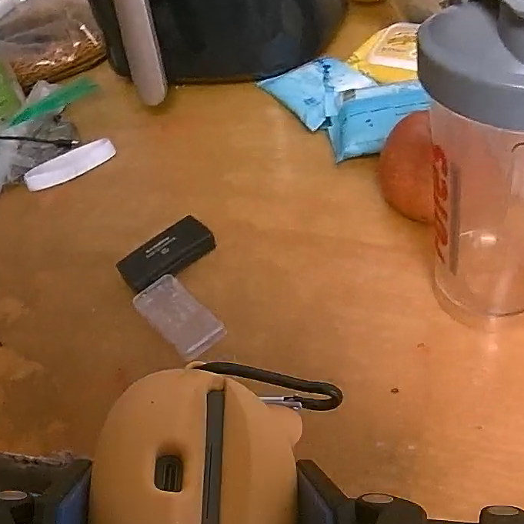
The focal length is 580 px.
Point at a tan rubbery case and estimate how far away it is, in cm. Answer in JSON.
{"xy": [180, 493], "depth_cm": 10.8}
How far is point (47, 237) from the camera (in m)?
0.49
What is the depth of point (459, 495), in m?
0.27
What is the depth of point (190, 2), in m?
0.49
